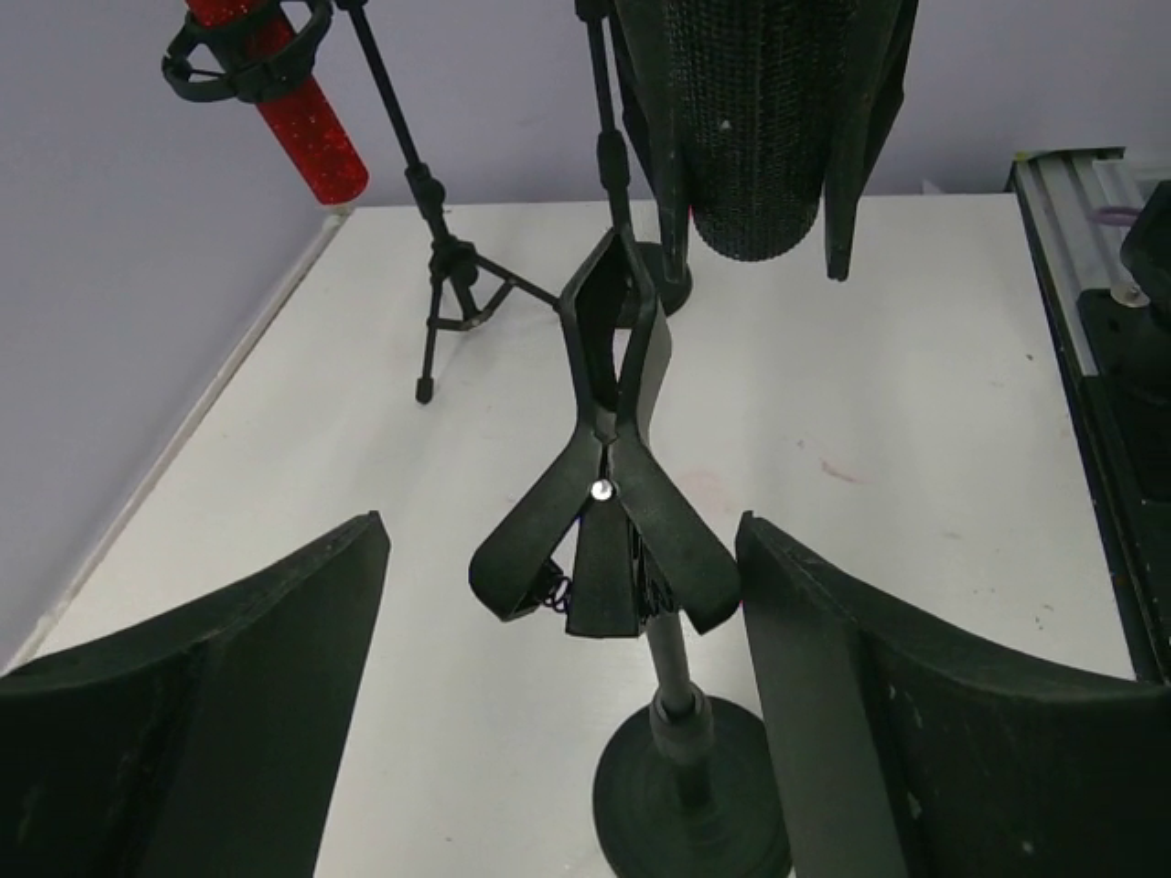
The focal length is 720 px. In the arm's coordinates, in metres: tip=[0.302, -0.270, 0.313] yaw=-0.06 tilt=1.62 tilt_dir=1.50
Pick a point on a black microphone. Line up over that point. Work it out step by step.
Black microphone: at (771, 99)
Spot straight below the gripper: (559, 537)
Offset right in the image: about 0.058 m
Offset up in the image: about 0.082 m
Image right, in the arm's axes = (cos(yaw), sin(yaw)) = (cos(-0.06), sin(-0.06)) = (0.998, -0.060)
Image up, in the arm's axes = (-sin(yaw), cos(yaw)) = (0.060, 0.998)
Move = offset right * image right + offset up * image up = 0.058 * (0.998, -0.060) + 0.082 * (0.060, 0.998) = (0.063, 0.078) m
New position = tip + move = (0.302, -0.270) + (0.063, 0.078) = (0.365, -0.192) m
Length of the move = sqrt(0.063^2 + 0.078^2) = 0.100 m
Lined up already (within 0.02 m)? 0.100 >= 0.02, so no
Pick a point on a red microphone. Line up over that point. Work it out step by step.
Red microphone: at (302, 119)
Spot straight below the gripper: (559, 537)
Offset right in the image: about -0.172 m
Offset up in the image: about 0.342 m
Image right, in the arm's axes = (cos(yaw), sin(yaw)) = (cos(-0.06), sin(-0.06)) = (0.998, -0.060)
Image up, in the arm's axes = (-sin(yaw), cos(yaw)) = (0.060, 0.998)
Move = offset right * image right + offset up * image up = -0.172 * (0.998, -0.060) + 0.342 * (0.060, 0.998) = (-0.151, 0.352) m
New position = tip + move = (0.302, -0.270) + (-0.151, 0.352) = (0.151, 0.082) m
Length of the move = sqrt((-0.151)^2 + 0.352^2) = 0.383 m
Lined up already (within 0.02 m)? 0.383 >= 0.02, so no
